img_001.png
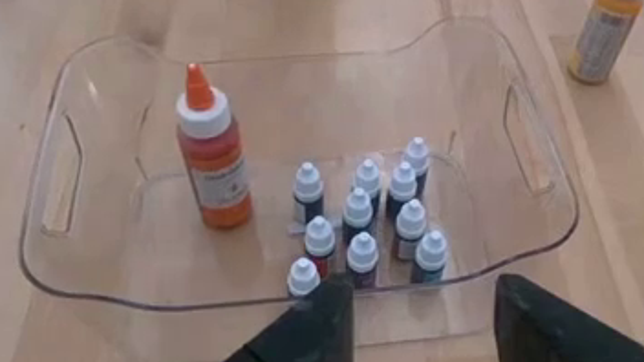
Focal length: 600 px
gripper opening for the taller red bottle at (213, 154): 3 centimeters
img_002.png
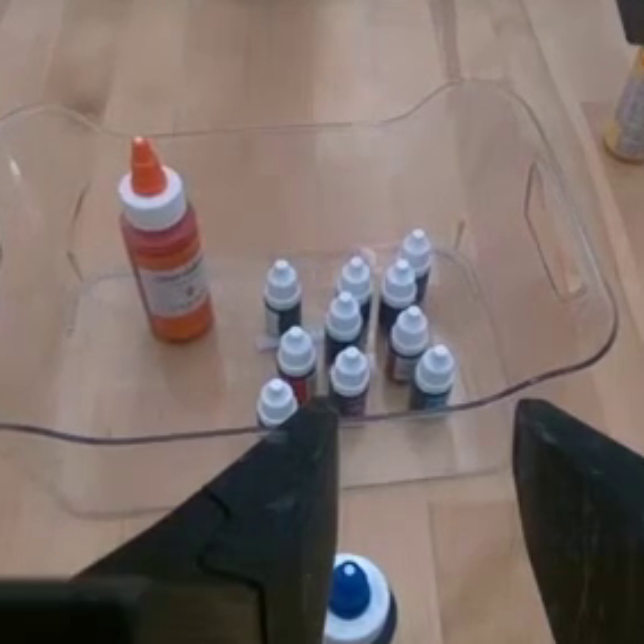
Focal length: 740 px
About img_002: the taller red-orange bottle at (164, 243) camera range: 33 centimeters
